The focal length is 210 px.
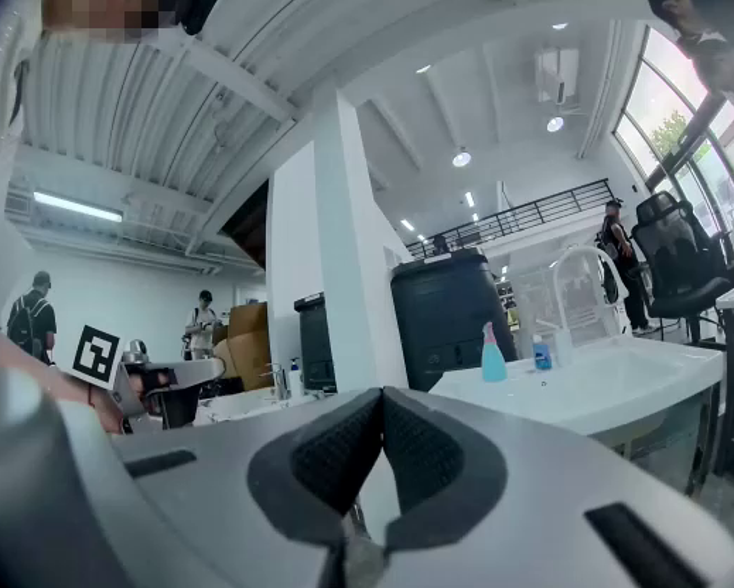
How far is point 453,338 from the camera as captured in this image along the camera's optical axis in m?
0.919

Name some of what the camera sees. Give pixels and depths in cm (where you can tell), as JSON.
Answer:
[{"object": "sink table", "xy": [611, 386]}, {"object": "spray bottle", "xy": [492, 352], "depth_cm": 62.6}]

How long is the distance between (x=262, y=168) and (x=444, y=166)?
559.8 cm

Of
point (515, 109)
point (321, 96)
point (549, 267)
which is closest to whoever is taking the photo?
point (549, 267)

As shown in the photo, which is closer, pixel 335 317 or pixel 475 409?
pixel 475 409

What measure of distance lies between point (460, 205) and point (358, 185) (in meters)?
6.083

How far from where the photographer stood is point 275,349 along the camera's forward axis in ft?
4.752

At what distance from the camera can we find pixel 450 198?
5.892m

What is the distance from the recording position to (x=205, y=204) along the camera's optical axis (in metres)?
2.191

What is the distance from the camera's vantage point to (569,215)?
13.616 ft

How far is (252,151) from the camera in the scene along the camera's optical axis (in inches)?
63.40

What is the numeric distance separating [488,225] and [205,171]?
6.440 m

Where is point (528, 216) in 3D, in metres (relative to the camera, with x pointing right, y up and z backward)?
(4.477, 2.138, -4.799)

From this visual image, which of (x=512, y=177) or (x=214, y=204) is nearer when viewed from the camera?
(x=214, y=204)

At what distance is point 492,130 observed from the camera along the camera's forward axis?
4.156 m

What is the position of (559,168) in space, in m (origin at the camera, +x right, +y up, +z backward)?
(5.381, 3.521, -4.099)

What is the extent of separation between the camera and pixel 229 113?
1.266m

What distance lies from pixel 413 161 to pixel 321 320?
5815mm
